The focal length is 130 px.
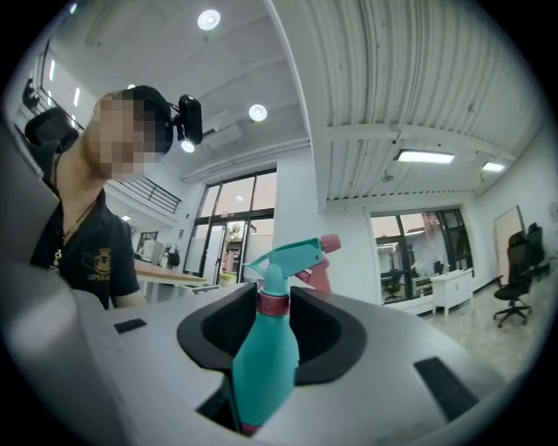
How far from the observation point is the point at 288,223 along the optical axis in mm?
3170

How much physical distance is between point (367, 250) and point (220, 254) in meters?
3.98

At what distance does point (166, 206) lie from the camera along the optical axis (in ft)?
14.74

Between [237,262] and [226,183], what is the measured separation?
9.934ft

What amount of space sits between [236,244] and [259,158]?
9.285 feet

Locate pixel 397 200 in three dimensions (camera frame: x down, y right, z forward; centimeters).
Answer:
(-47.1, 289.2, 247.4)

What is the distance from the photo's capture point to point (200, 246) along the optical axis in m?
4.18

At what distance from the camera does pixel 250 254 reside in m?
3.51

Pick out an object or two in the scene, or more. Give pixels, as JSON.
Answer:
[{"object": "pink collar", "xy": [272, 301]}]

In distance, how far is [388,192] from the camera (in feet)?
8.01

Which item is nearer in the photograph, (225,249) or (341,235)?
(341,235)

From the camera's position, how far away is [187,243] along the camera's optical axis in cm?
420.3

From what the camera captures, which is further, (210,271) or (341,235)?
(210,271)

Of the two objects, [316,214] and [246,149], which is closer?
[316,214]

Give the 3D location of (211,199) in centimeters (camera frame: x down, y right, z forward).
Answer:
(-80.1, -251.1, 479.8)

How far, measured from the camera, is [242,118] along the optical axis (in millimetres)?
3328

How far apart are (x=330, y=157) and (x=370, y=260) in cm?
221.7

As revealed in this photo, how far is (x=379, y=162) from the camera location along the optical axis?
179.3cm
